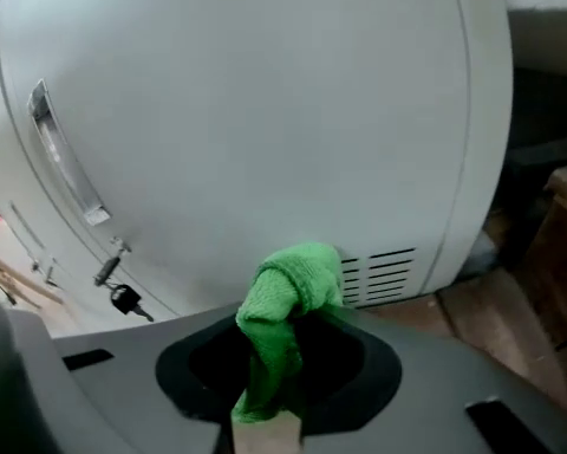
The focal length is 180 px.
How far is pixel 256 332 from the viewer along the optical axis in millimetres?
81

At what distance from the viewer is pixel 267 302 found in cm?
8.1

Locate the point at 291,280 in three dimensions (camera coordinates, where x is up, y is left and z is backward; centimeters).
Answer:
(-2.7, -0.4, -8.7)

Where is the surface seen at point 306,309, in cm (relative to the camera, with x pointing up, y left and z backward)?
(-4.3, -1.2, -8.9)

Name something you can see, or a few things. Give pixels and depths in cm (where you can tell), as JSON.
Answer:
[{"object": "cloth", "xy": [284, 305], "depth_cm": 8.3}, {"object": "key", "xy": [124, 297]}]

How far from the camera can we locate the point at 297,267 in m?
0.089

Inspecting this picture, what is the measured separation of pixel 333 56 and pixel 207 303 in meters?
0.212

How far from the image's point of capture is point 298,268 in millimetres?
89

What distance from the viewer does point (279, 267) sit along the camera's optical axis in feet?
0.287

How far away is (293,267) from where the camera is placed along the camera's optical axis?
8.8 centimetres

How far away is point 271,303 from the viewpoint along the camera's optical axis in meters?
0.081

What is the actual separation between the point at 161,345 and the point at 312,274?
0.245ft

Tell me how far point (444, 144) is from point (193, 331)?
14.4cm

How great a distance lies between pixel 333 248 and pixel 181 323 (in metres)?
0.098

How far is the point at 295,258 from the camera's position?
9.2 cm
